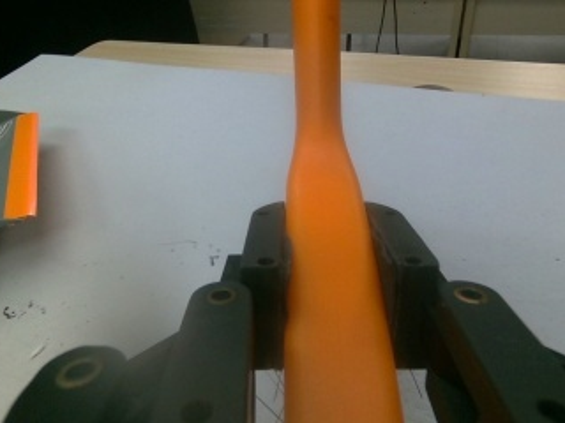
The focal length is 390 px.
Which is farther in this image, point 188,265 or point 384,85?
point 384,85

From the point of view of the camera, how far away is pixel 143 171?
12.59 inches

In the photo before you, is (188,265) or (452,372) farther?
(188,265)

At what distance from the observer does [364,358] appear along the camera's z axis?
72mm

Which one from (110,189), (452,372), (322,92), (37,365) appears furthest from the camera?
(110,189)

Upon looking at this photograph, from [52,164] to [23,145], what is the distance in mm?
39

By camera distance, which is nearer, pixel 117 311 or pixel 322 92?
pixel 322 92

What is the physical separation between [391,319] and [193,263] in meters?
0.180

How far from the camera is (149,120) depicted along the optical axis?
0.378 m

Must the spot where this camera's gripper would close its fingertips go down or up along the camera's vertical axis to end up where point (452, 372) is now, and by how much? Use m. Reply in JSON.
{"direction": "down", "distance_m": 0.021}

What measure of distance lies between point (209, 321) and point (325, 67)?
0.106 m

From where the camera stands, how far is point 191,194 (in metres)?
0.287

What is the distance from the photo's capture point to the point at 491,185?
24.3cm

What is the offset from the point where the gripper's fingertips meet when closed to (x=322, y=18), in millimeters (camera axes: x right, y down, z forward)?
(2, -73, 18)

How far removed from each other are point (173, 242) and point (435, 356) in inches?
8.27

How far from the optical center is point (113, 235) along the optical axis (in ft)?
0.890

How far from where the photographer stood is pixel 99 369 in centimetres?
5.8

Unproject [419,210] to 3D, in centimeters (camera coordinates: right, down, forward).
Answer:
(8.6, -0.1, 24.0)

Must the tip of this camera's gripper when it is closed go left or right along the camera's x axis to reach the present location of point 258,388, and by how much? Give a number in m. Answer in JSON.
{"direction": "left", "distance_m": 0.022}

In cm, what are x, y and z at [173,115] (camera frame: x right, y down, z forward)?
(-10.6, -9.4, 37.7)

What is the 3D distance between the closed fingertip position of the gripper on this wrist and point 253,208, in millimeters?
157

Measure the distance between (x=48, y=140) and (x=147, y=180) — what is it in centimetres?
15.5

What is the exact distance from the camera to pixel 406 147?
0.933 feet

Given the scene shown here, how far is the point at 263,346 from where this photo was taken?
0.081m

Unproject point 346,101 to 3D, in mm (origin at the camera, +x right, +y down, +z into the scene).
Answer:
(58, -99, 342)

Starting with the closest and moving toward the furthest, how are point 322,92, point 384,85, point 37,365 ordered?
1. point 322,92
2. point 37,365
3. point 384,85

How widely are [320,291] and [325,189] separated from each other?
0.036m
